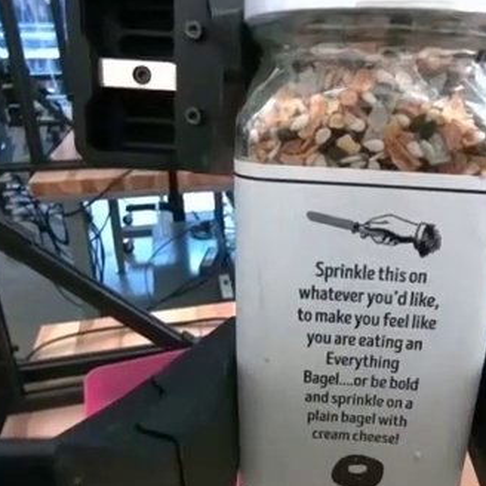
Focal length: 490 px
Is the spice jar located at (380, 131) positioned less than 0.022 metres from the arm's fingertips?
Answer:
no
